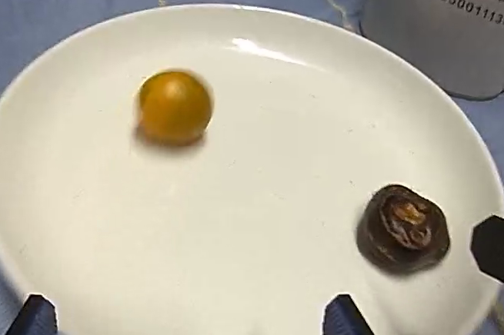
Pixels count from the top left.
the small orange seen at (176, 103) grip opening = 3.6 cm
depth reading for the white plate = 20.1 cm
